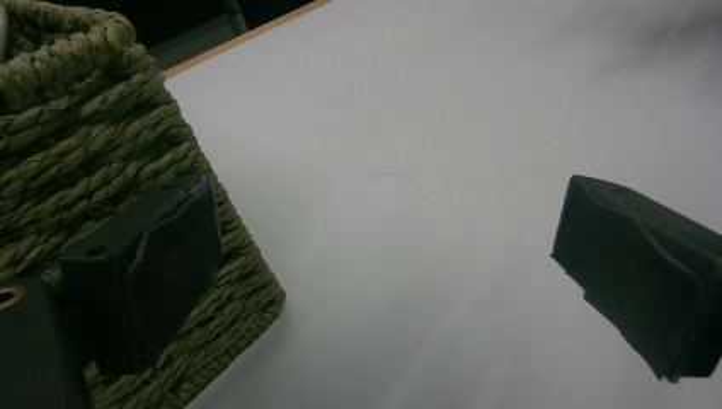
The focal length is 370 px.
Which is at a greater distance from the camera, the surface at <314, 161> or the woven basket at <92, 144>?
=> The surface at <314, 161>
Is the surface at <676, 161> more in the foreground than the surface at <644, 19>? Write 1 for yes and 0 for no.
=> 1
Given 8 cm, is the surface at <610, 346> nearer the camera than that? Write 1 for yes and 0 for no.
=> 0
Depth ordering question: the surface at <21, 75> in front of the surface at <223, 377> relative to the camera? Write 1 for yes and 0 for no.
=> 1
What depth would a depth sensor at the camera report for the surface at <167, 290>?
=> 7.2 cm
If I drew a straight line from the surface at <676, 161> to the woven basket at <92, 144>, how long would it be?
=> 25.2 cm
